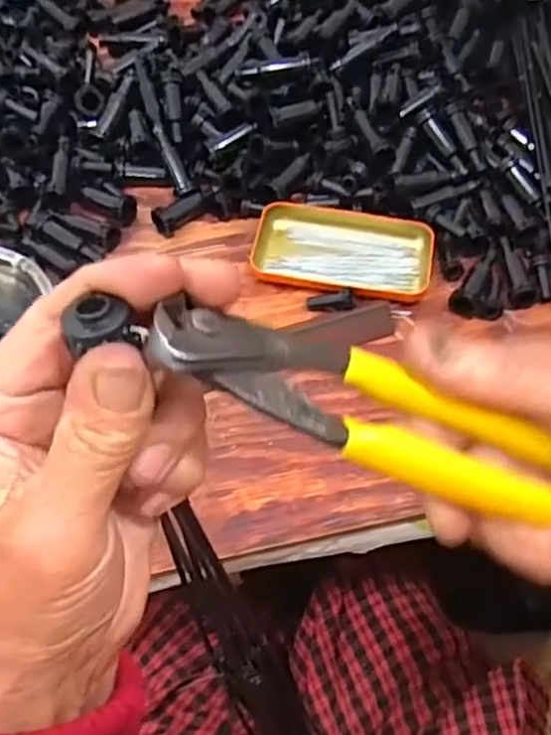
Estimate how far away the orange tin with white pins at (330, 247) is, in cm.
56.4
